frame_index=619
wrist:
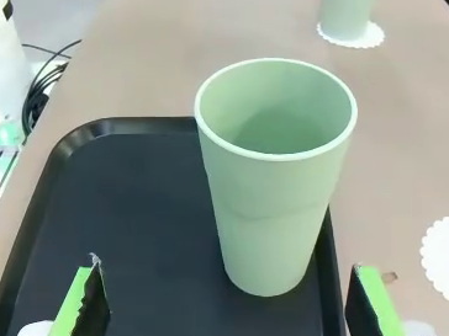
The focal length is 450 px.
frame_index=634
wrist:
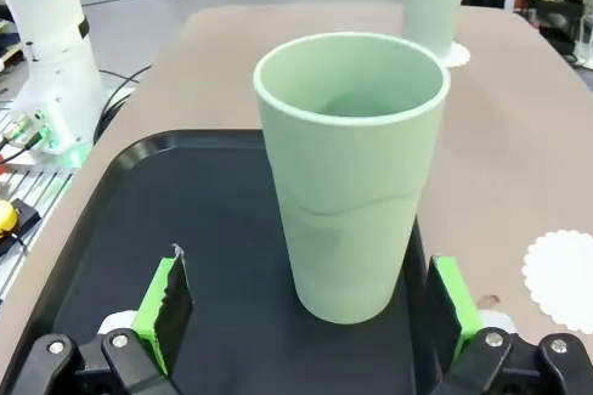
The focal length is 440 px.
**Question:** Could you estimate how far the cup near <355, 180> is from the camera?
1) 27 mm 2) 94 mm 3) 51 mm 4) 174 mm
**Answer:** 4

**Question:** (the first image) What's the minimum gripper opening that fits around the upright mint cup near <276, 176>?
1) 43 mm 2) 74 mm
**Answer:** 2

